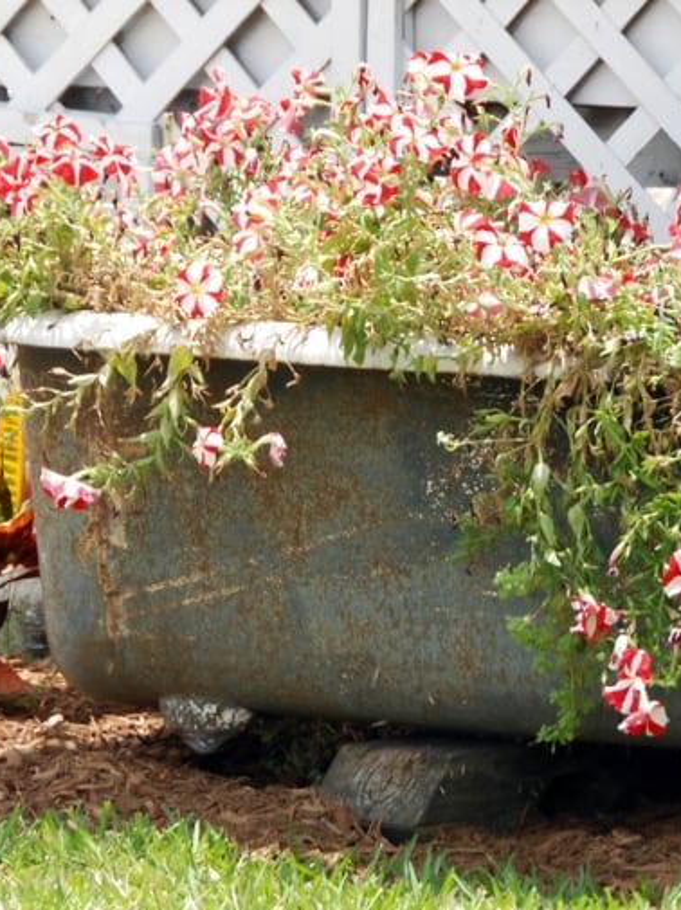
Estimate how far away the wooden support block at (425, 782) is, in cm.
593.7
